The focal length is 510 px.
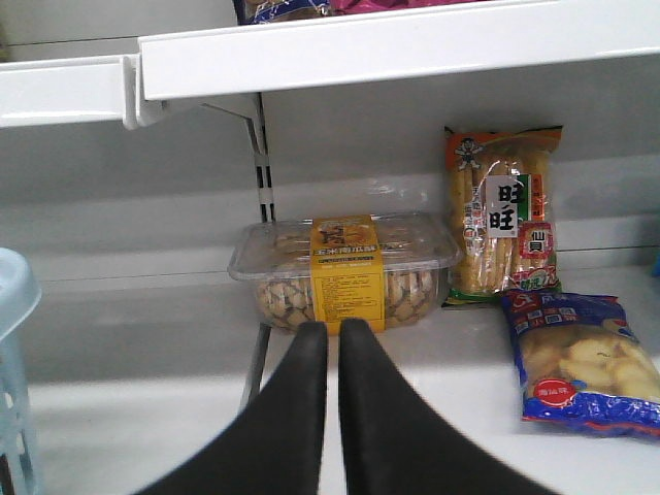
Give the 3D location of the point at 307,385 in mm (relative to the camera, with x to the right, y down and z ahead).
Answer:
(-4, 26, 86)

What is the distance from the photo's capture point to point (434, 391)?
451 millimetres

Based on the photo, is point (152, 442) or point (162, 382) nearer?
point (152, 442)

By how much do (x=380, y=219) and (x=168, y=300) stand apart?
291mm

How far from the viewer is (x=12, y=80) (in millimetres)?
256

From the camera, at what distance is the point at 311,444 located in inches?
2.71

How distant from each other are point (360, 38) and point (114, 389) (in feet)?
1.369

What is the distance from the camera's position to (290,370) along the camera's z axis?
91 millimetres

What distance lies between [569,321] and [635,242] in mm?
256

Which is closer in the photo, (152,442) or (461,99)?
(152,442)

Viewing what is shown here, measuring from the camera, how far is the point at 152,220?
0.653m

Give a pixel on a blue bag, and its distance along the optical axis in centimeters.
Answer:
(583, 356), 42.5 centimeters

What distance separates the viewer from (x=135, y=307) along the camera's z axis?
644 millimetres

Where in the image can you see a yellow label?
(345, 270)

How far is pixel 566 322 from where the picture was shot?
470 mm

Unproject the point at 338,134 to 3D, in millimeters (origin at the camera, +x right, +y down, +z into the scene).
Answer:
(8, -118, 608)

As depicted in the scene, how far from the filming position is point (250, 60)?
24.1 cm

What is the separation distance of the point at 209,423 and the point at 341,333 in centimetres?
37.3

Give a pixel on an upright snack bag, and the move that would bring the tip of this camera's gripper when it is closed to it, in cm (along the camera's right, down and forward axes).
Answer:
(505, 211), offset (19.4, -5.3, 45.0)
